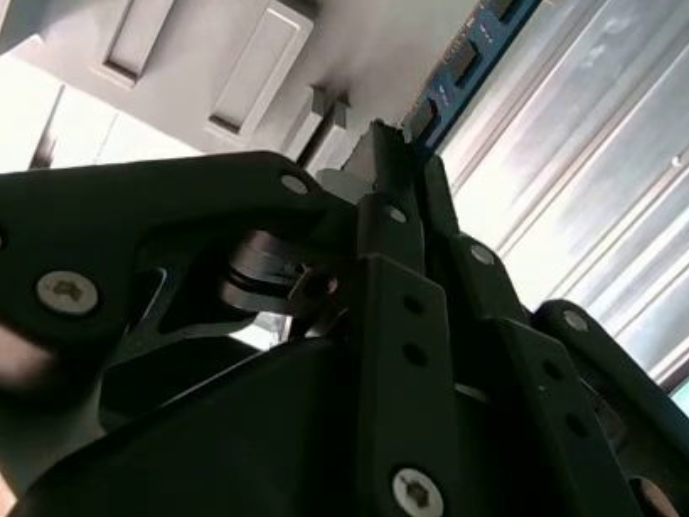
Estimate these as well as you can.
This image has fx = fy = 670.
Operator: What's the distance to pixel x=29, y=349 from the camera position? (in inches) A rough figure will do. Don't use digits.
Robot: three inches
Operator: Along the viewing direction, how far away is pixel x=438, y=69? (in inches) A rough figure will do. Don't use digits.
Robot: six inches
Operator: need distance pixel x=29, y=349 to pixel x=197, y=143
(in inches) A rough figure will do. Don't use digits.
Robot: eight inches
